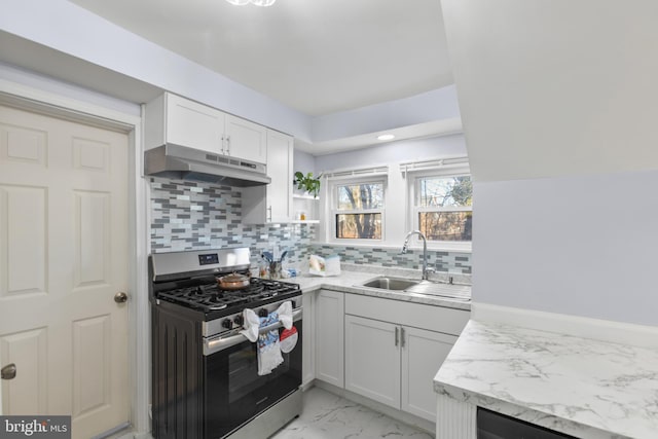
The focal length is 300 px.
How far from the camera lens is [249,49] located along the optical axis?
5.92 ft

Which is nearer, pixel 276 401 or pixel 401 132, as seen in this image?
pixel 276 401

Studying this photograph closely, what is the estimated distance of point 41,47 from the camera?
135cm

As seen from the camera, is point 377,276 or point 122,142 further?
point 377,276

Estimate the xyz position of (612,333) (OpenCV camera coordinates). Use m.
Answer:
(1.12, 0.45, 1.19)

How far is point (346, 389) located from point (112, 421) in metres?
1.56

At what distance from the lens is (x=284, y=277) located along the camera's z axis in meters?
2.69

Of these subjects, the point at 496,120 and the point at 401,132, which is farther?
the point at 401,132

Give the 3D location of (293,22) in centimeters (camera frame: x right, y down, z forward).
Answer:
(-18, -103, 156)

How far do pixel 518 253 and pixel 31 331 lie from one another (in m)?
2.52

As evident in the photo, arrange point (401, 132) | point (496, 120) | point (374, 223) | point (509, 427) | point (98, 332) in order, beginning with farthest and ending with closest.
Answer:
point (374, 223) > point (401, 132) > point (98, 332) > point (496, 120) > point (509, 427)

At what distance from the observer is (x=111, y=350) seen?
1897mm

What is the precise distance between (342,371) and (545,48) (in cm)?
228

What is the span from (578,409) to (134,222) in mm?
2263

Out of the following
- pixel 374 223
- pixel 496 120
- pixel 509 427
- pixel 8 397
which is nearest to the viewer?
pixel 509 427

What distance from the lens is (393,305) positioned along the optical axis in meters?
2.11

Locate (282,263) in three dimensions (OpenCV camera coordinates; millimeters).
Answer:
(-437, 413, 2805)

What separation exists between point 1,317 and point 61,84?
1242 mm

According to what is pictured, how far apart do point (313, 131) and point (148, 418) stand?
2.57 m

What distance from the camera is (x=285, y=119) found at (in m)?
2.62

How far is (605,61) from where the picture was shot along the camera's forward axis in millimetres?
786

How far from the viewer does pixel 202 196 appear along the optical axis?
2275 mm

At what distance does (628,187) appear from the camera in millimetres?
1175
